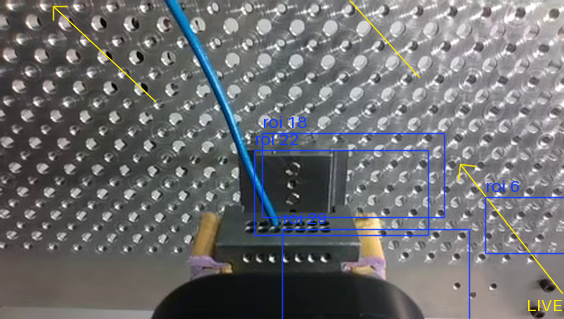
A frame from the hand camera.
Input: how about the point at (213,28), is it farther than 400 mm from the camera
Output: No
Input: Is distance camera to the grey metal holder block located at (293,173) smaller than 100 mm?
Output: No
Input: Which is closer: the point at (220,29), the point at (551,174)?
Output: The point at (220,29)
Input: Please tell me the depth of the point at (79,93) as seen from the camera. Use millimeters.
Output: 263 mm
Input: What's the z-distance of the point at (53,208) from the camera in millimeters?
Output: 304 mm
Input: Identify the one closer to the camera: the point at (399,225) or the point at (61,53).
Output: The point at (61,53)
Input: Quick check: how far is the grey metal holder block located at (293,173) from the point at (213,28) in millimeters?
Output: 140 mm
